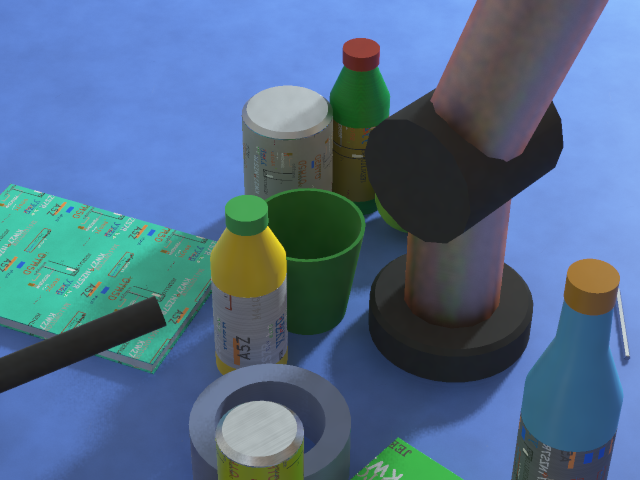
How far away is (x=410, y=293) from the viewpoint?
1.071 metres

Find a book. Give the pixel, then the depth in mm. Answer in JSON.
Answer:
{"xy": [96, 272], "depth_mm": 1146}

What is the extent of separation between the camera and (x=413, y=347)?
105.3 centimetres

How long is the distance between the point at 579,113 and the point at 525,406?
529 millimetres

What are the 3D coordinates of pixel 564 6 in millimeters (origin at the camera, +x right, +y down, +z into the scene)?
(144, -138, 841)

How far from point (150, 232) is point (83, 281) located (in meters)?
0.078

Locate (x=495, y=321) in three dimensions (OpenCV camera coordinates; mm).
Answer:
(132, 61, 1070)

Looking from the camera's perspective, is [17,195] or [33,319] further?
[17,195]

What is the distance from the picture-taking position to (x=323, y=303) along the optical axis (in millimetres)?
1082

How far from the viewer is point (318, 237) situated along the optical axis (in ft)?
3.700

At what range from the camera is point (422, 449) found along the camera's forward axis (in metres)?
1.018

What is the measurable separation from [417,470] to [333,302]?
0.171m

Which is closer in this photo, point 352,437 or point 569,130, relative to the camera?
point 352,437

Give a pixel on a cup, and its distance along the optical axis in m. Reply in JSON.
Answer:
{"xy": [316, 236], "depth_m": 1.128}

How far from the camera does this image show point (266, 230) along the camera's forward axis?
1.002m

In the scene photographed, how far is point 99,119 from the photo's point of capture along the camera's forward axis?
1.328m

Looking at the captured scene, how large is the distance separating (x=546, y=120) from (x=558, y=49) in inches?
4.72

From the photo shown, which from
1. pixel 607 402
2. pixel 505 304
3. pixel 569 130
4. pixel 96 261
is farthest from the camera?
pixel 569 130

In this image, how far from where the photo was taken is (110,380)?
3.507ft
